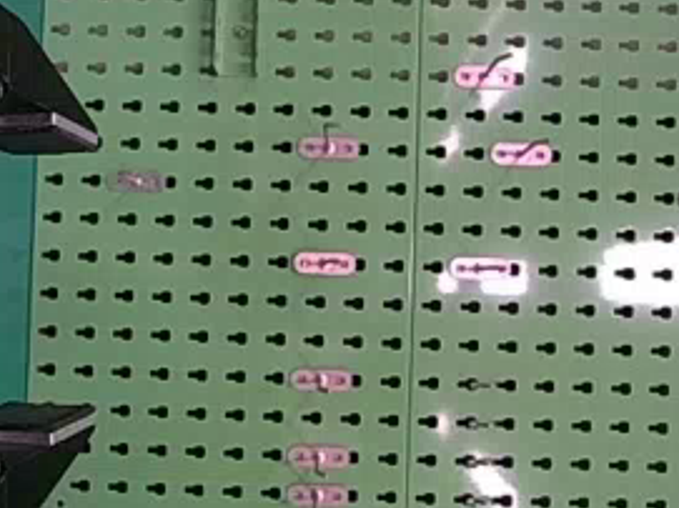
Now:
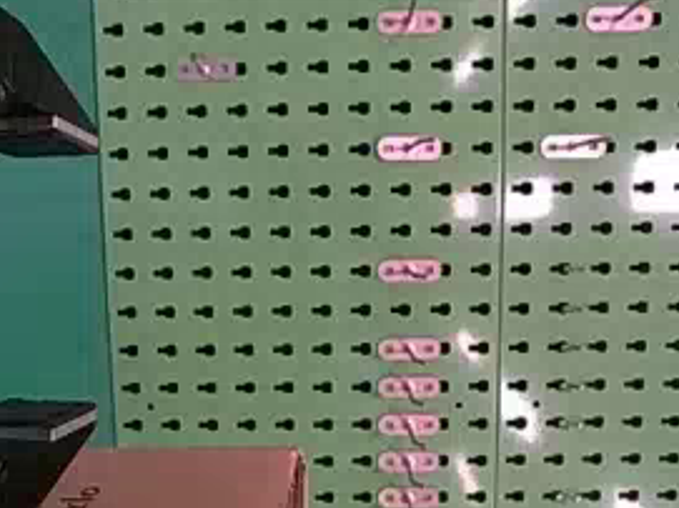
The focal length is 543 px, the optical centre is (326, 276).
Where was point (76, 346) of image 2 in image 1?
hidden
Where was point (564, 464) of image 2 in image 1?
out of view
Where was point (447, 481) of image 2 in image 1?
out of view
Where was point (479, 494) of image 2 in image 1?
out of view
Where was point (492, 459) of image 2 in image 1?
out of view
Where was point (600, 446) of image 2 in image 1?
out of view
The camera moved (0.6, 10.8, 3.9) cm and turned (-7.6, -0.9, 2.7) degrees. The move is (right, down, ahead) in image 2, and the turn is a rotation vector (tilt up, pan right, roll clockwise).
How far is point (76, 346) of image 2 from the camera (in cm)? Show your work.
Match in image 1: hidden, so can't triangulate
Estimated depth ~ 79.0 cm
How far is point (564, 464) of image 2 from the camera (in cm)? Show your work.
Match in image 1: out of view, so can't triangulate
Estimated depth ~ 80.4 cm
